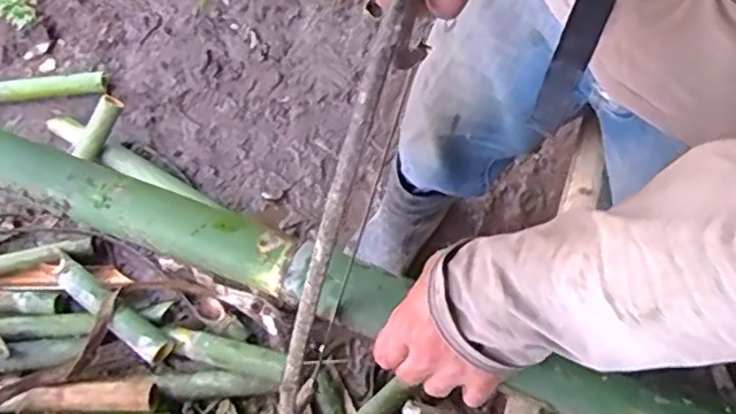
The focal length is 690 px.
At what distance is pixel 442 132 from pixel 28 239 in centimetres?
80.1

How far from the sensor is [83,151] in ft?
3.845

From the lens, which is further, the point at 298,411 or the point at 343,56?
the point at 343,56

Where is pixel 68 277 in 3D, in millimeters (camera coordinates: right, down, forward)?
(-466, 110, 1078)

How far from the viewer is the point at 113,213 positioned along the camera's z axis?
55.5cm

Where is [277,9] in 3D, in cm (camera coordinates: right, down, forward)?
(-17.8, -38.8, 136.4)

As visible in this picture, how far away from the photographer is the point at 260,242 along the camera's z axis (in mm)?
537

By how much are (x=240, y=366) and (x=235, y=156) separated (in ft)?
1.308

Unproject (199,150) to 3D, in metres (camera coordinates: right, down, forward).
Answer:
(-0.307, -0.104, 1.264)

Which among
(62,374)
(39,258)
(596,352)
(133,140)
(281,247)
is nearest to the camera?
(596,352)

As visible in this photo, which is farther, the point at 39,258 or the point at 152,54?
the point at 152,54

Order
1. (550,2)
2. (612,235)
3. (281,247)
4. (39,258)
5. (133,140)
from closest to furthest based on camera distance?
(612,235) < (550,2) < (281,247) < (39,258) < (133,140)

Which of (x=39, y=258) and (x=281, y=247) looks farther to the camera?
(x=39, y=258)

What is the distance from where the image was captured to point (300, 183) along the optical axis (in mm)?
1241

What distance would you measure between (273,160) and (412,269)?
12.67 inches

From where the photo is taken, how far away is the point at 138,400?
1.020 meters

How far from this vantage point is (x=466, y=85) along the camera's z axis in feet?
2.110

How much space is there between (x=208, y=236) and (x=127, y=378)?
590mm

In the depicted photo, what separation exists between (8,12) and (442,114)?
101.9 cm

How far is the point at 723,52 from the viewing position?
1.220ft

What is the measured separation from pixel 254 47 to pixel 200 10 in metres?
0.129

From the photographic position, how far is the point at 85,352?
1027 millimetres

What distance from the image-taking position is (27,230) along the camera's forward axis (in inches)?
45.83
